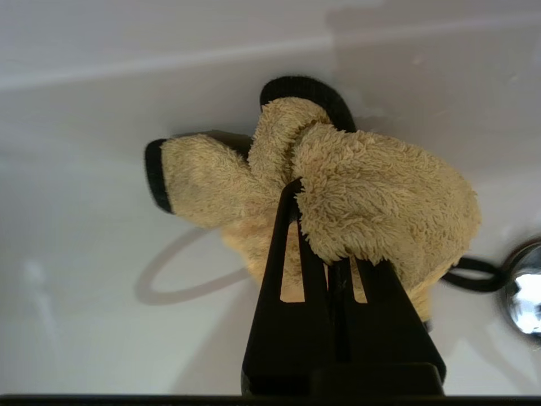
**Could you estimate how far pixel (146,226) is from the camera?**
22.9 cm

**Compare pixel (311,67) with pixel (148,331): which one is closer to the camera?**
pixel (311,67)

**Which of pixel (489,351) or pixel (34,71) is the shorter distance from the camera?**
pixel (34,71)

